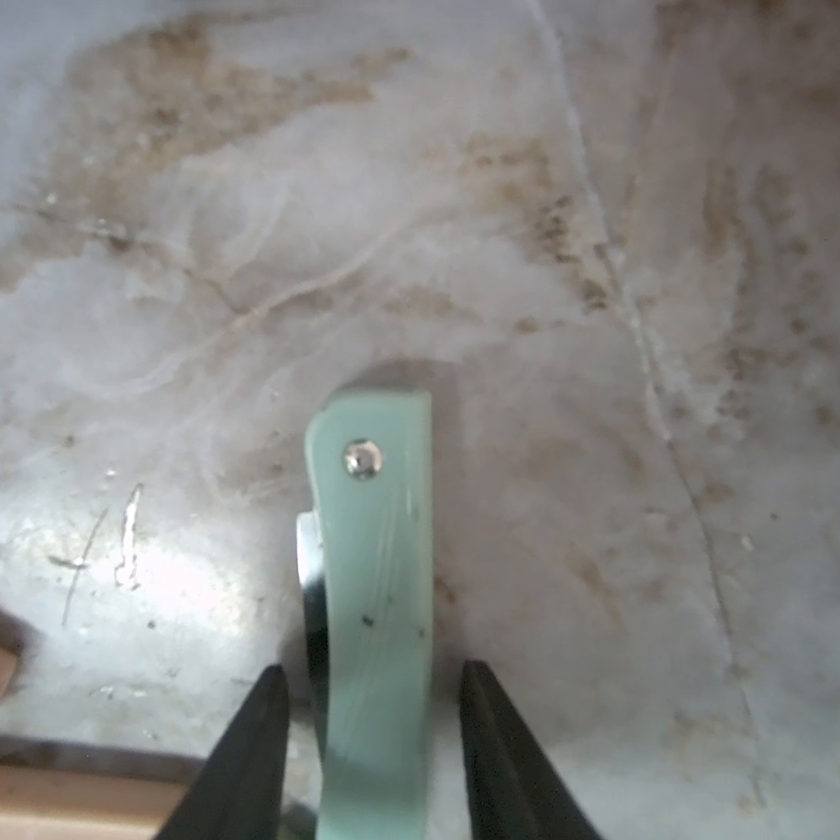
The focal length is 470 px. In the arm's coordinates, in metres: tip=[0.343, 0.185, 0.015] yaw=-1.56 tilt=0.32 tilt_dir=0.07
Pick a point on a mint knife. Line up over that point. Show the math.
Mint knife: pixel (373, 585)
Going straight down, the gripper lands at: (379, 690)
Error right in the picture ≈ -0.002 m
Error up in the picture ≈ 0.025 m
Picture right, in the arm's axes = (cos(yaw), sin(yaw)) = (cos(-1.56), sin(-1.56)) = (0.011, -1.000)
Picture up, in the arm's axes = (-sin(yaw), cos(yaw)) = (1.000, 0.011)
Move = error right × picture right + error up × picture up = -0.002 × (0.011, -1.000) + 0.025 × (1.000, 0.011) = (0.025, 0.002) m
Target = tip + move = (0.343, 0.185) + (0.025, 0.002) = (0.368, 0.187) m
Distance to move = √(0.025² + 0.002²) = 0.025 m
Lined up before the move (within 0.02 m)? 0.025 ≥ 0.02, so no
